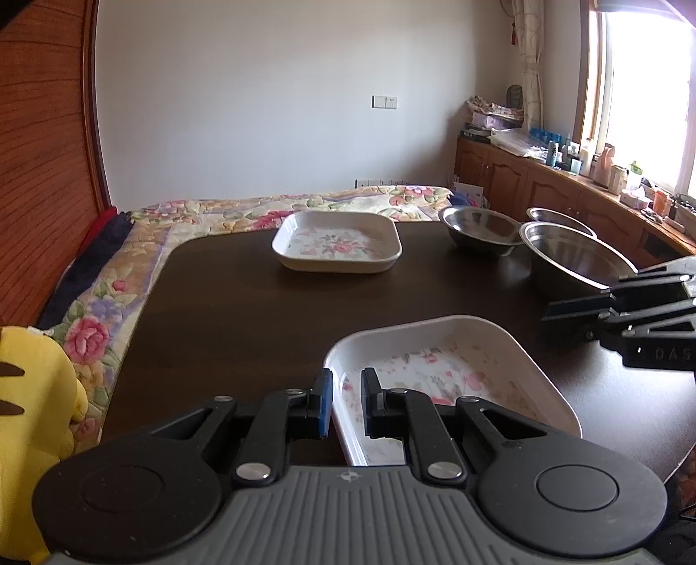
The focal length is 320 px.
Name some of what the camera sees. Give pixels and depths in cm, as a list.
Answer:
- large bowl (574, 261): 35.8 cm
- white floral dish (440, 370): 21.2 cm

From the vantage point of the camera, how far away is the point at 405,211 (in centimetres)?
125.7

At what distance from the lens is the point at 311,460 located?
164 mm

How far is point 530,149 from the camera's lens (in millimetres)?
1497

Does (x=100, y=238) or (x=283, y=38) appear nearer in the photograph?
(x=100, y=238)

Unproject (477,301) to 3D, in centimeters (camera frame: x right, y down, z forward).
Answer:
(12.9, -0.1, 31.9)

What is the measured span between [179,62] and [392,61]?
1340 mm

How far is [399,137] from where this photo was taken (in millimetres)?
1988

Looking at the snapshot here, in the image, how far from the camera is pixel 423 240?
435 millimetres

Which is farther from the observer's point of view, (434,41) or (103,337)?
(434,41)

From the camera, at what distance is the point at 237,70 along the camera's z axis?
4.868ft

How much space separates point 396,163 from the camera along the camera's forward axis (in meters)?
2.10

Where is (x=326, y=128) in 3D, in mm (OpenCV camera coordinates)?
(-167, -1108, 1855)

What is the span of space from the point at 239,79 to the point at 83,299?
1648mm

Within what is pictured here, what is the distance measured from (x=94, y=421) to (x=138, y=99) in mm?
1958

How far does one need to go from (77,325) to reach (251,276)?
1.693 feet

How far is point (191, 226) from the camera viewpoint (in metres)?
1.05

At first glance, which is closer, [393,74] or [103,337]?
[103,337]
